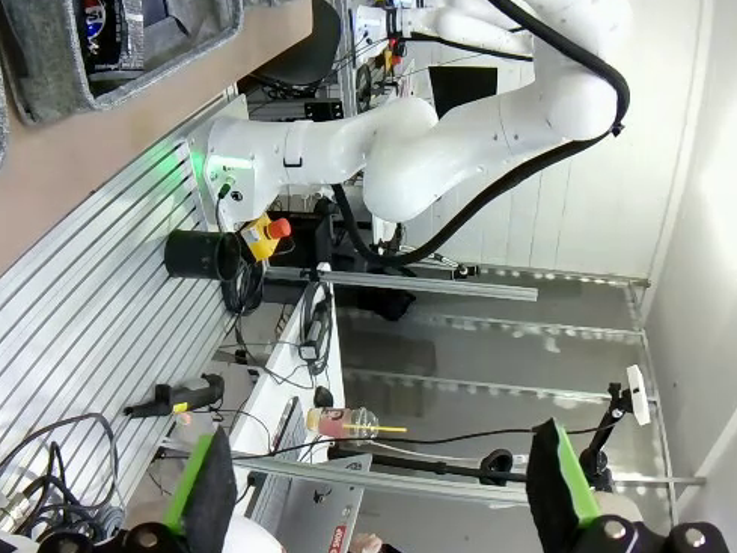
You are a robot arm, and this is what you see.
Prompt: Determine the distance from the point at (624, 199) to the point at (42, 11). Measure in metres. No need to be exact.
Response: Around 3.76 m.

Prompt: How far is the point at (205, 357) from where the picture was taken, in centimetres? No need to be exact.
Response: 100 cm from the camera.

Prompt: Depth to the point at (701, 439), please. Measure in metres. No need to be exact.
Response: Looks like 2.46 m.

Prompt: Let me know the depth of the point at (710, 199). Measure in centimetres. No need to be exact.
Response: Close to 273 cm.

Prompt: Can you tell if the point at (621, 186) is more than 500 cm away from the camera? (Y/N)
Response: N

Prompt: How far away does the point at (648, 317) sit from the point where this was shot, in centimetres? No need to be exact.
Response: Roughly 358 cm.

